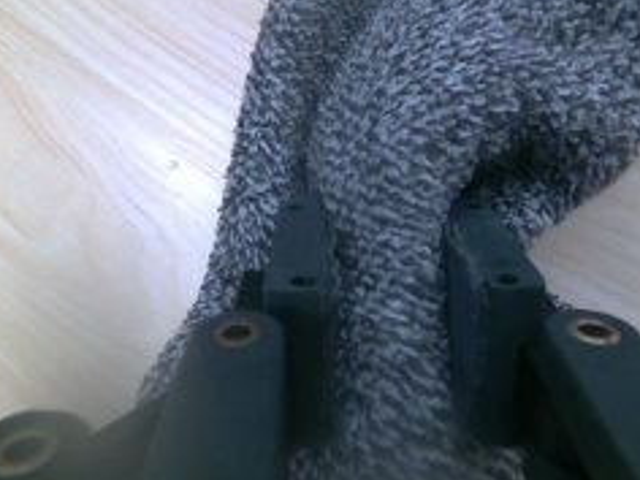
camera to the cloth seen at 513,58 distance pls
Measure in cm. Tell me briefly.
It's roughly 9.0 centimetres from the lens.
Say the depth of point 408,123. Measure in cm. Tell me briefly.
Roughly 9.2 centimetres.
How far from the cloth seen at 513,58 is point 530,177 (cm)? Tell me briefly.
2.1 centimetres
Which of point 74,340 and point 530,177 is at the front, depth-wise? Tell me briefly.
point 530,177
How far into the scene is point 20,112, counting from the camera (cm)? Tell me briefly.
About 21.8 centimetres.
